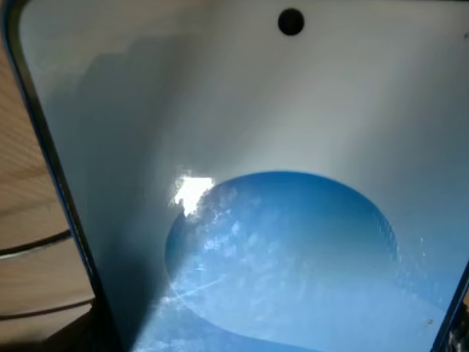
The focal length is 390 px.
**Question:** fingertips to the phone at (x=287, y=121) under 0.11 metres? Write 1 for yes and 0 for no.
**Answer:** 1

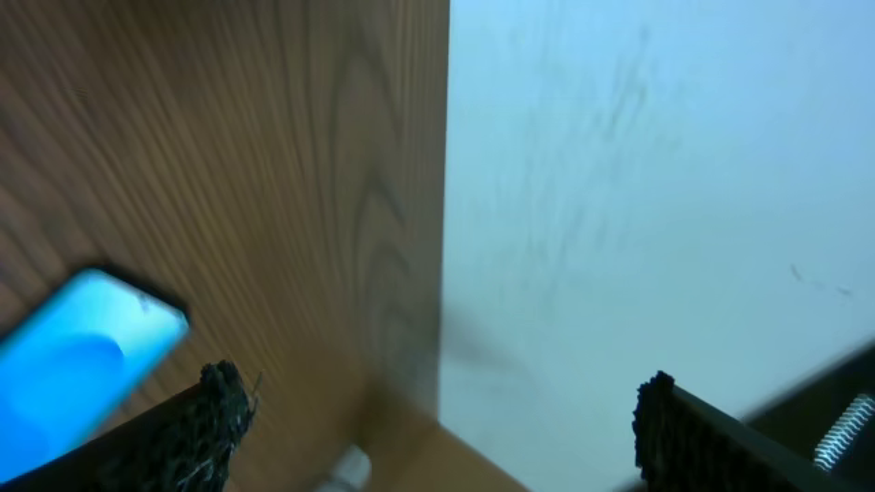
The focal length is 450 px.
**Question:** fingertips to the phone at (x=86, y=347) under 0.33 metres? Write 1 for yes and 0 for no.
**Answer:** 1

